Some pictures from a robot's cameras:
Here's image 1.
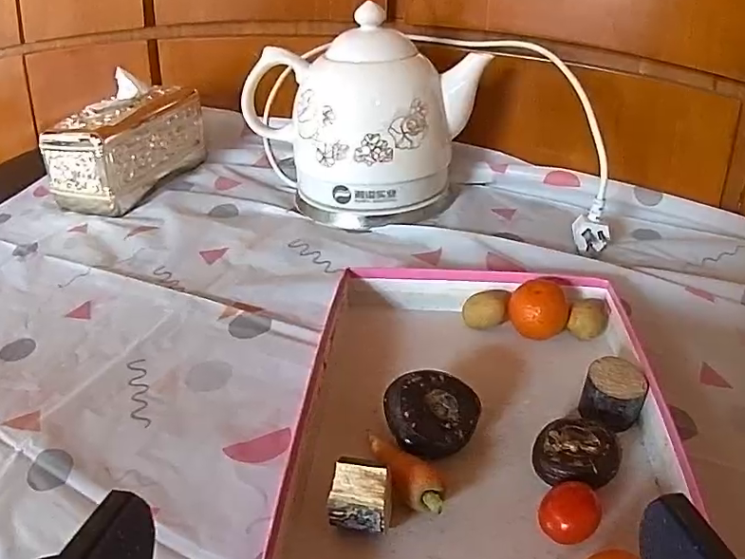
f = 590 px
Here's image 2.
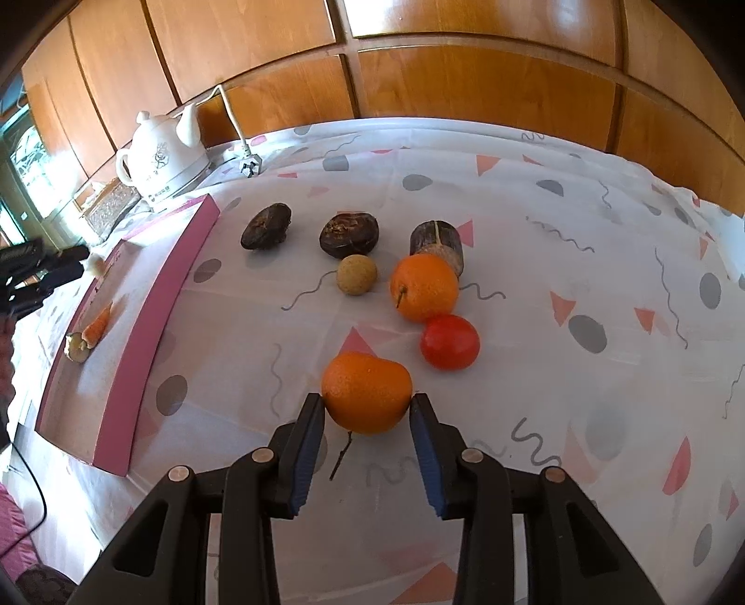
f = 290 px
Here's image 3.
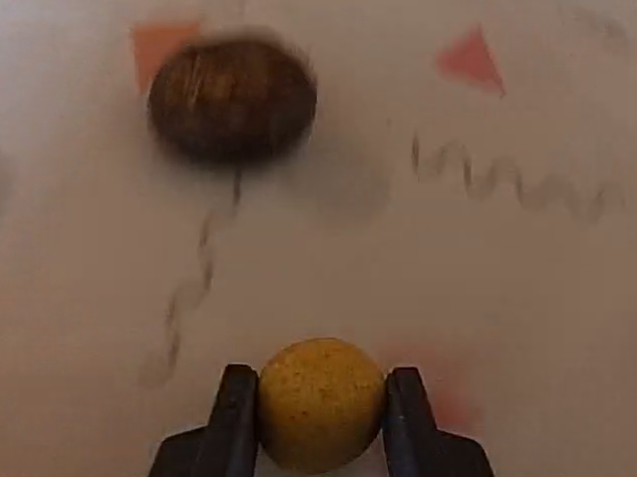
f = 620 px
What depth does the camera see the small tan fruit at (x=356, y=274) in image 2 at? 0.177 metres
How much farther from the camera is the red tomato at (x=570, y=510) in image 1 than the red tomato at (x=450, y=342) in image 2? 0.105 metres
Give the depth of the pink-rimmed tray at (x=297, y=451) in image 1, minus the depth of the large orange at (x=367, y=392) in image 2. 0.158 metres
